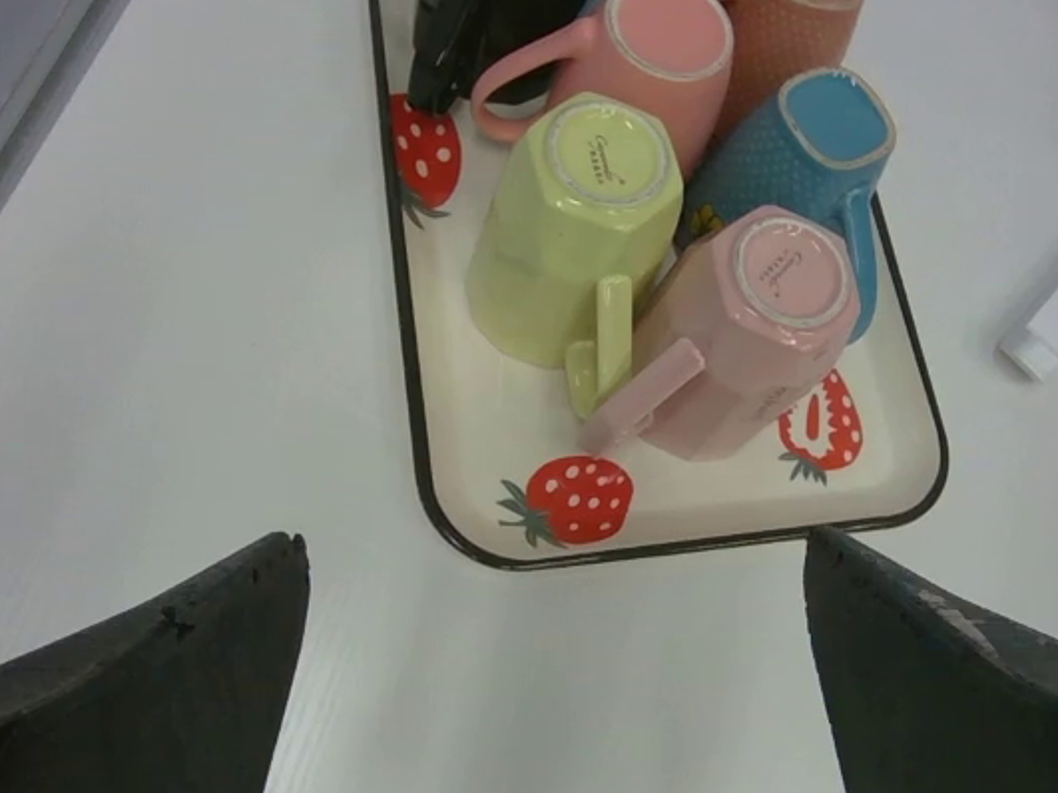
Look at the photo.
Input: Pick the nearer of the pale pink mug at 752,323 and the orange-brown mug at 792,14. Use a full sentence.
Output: Comparing how far the pale pink mug at 752,323 and the orange-brown mug at 792,14 are from the camera, the nearer is the pale pink mug.
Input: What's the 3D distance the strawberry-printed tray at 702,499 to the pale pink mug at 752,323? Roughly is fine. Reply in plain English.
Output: Straight-line distance, the strawberry-printed tray at 702,499 to the pale pink mug at 752,323: 5 in.
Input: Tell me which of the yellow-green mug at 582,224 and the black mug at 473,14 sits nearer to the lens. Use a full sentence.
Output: Between the black mug at 473,14 and the yellow-green mug at 582,224, the nearer to the camera turns out to be the yellow-green mug.
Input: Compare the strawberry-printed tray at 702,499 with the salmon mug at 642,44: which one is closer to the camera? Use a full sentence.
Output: Looking at the strawberry-printed tray at 702,499 and the salmon mug at 642,44, what sits nearer the lens is the salmon mug.
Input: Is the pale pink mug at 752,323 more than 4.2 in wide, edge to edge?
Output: No
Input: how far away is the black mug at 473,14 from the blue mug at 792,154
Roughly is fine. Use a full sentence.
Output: The direct distance between the blue mug at 792,154 and the black mug at 473,14 works out to 6 in.
